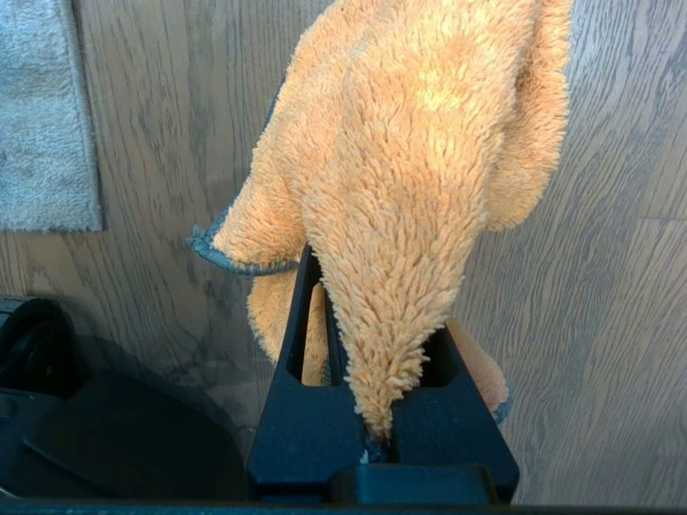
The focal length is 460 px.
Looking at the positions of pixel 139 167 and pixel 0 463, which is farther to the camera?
pixel 139 167

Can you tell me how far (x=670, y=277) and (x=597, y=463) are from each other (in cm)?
27.1

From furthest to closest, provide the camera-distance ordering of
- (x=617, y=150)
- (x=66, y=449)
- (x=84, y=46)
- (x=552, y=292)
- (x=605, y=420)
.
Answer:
(x=605, y=420)
(x=552, y=292)
(x=617, y=150)
(x=84, y=46)
(x=66, y=449)

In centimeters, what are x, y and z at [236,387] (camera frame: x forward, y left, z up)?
(54.6, 13.1, -15.6)

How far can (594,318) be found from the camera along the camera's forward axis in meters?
0.52

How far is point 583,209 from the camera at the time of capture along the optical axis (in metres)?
0.47

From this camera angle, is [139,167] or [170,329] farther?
[170,329]

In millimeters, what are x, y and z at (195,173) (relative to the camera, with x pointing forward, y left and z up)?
(443, 146, 83)

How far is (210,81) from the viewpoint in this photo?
1.340ft

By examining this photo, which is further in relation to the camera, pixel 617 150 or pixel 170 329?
pixel 170 329

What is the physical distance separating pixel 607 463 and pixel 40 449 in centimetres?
64.6

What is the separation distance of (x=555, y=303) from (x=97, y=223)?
1.622 feet

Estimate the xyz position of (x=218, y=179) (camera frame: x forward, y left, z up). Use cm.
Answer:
(44.6, 12.4, 7.7)

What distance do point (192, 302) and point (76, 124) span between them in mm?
213

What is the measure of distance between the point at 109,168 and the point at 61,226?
0.255 ft

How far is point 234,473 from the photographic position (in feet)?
1.70

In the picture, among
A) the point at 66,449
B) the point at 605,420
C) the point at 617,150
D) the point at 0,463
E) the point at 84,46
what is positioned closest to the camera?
the point at 0,463

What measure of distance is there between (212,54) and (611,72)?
352 mm

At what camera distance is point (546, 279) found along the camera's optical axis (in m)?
0.50

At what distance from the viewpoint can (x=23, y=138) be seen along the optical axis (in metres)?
0.41

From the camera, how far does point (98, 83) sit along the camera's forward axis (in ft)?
1.33

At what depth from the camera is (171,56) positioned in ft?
1.31

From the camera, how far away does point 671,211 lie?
1.545ft
